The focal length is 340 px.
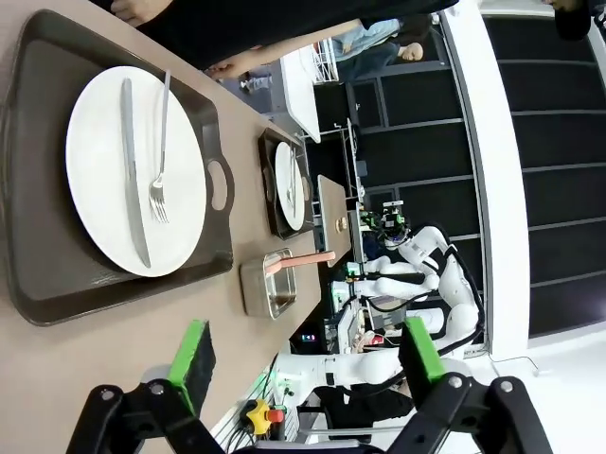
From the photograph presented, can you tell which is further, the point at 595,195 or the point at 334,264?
the point at 595,195

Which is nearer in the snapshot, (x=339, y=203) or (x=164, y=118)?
(x=164, y=118)

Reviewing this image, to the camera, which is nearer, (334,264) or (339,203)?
(334,264)

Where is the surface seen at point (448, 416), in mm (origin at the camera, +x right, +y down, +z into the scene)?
(41, 52, 81)

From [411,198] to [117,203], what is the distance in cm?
459.1

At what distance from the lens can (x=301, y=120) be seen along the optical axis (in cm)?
135.8

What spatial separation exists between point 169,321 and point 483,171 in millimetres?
4426

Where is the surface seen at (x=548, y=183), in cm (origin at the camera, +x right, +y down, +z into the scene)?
(331.1, -65.5, 375.6)

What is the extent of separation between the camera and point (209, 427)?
45.2 centimetres

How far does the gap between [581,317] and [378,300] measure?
388.8 centimetres

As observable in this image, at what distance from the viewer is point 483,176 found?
3.961 m

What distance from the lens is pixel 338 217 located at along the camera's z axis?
2.702 meters

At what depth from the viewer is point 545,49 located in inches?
139.49

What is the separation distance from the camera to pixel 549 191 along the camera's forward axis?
3761 mm

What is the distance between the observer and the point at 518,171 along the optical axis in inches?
150.51

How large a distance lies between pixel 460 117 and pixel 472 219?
56.46 inches

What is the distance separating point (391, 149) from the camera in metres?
4.617

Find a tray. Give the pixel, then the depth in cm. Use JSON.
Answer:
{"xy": [38, 141], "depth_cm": 24.5}
